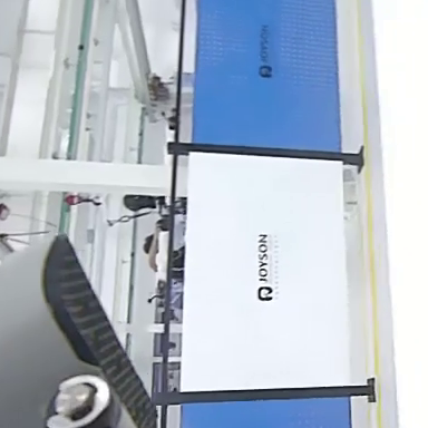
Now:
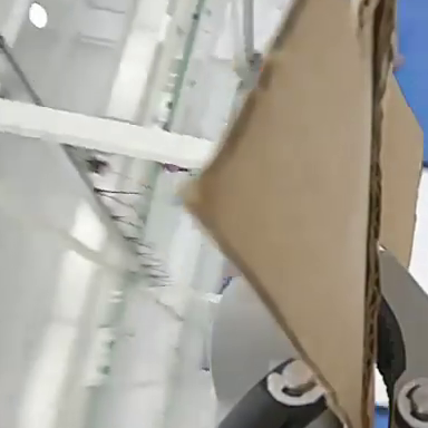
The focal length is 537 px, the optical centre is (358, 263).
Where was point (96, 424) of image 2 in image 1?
out of view
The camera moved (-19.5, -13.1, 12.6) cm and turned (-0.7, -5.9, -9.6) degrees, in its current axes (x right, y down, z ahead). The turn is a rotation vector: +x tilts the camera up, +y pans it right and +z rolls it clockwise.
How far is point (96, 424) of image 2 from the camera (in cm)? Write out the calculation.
Same point in image 1: out of view, so can't triangulate
Depth ≈ 614.0 cm
